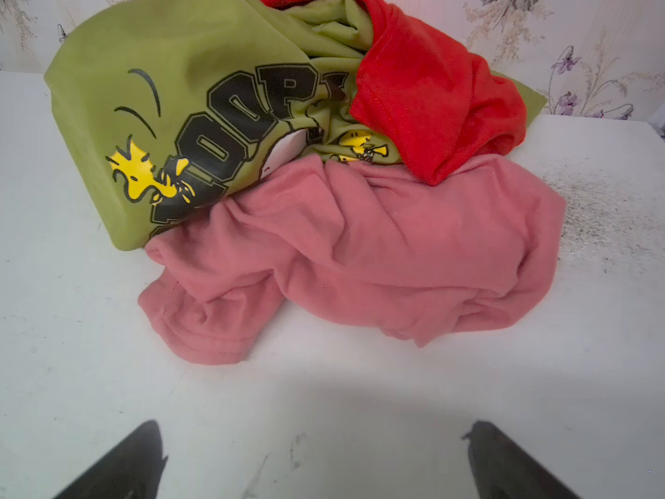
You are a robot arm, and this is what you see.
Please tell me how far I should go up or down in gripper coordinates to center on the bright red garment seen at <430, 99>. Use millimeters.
Up 81 mm
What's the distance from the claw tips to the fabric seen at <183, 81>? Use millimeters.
166 mm
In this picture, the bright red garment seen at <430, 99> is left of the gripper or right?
Right
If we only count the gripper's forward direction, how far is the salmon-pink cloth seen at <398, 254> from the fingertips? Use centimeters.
11.2 cm
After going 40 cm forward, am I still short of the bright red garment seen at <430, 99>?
No
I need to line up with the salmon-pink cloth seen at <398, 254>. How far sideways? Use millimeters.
Right 55 mm
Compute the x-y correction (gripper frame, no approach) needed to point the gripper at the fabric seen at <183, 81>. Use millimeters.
Left 65 mm / up 90 mm
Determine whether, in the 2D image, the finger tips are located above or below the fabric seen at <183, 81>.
Below
